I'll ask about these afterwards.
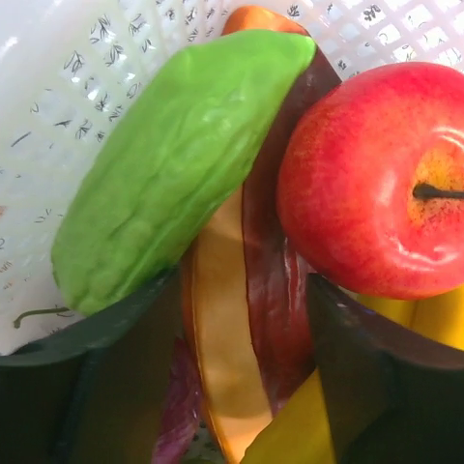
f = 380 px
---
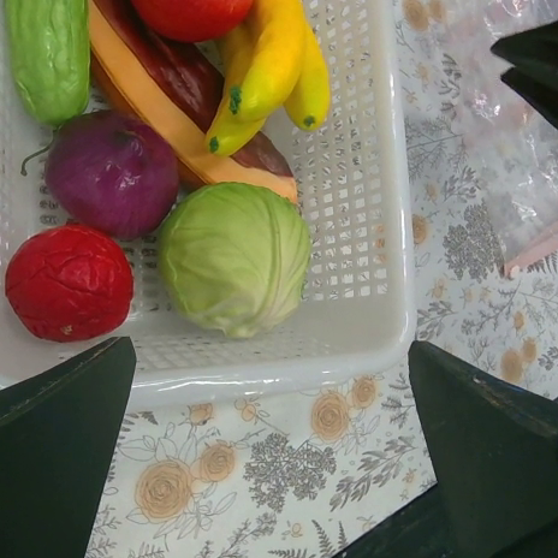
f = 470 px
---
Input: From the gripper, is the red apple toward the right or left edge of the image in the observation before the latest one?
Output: right
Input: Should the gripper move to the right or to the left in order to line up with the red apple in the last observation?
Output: left
